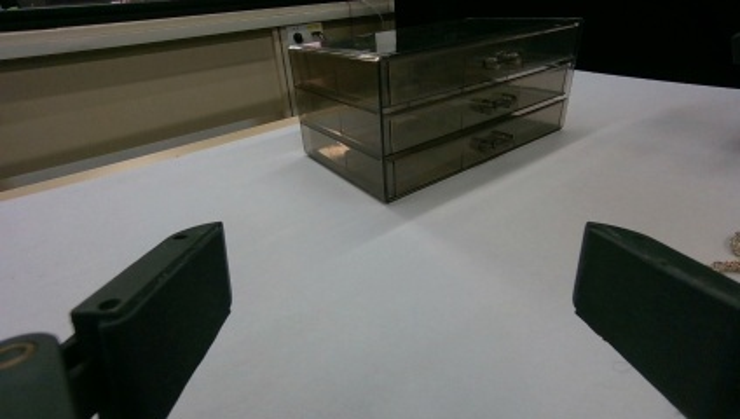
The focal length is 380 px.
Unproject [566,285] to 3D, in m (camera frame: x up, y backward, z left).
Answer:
(-0.040, -0.201, -0.105)

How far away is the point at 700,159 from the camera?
0.32 m

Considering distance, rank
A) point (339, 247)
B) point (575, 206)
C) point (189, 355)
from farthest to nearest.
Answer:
point (575, 206) → point (339, 247) → point (189, 355)

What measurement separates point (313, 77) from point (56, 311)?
0.23m

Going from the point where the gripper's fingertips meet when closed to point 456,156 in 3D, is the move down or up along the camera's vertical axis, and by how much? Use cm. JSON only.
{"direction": "up", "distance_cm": 5.1}

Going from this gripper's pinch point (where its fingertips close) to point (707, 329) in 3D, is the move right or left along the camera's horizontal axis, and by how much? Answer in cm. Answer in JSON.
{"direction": "right", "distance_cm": 4.4}

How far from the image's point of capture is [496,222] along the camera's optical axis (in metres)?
0.26

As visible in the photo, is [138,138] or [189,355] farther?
[138,138]

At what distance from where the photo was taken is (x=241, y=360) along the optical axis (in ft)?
0.57

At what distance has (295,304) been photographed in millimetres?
203

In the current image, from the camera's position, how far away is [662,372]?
6.9 cm

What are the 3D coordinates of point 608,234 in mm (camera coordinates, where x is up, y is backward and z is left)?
(-5, -78, -49)

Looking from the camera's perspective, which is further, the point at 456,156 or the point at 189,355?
the point at 456,156

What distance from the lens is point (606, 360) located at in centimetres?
16.1

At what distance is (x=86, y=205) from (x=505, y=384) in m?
0.35

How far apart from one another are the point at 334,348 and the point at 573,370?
0.340 ft

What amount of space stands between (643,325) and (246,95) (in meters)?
1.65

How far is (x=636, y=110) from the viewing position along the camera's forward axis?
43.7 cm

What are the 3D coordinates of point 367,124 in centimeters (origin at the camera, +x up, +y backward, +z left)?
(6.1, -27.0, 0.2)

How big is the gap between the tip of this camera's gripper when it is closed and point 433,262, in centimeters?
11.8

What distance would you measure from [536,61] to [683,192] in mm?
152

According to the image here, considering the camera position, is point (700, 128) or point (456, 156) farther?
point (700, 128)

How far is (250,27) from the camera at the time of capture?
1404 millimetres

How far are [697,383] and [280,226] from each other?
0.790ft

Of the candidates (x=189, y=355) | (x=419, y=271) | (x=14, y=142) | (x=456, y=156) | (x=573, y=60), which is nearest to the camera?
(x=189, y=355)

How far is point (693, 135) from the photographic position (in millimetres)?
364

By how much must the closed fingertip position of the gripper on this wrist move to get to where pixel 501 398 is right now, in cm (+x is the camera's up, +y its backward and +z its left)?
(-6.8, -3.6, -4.3)
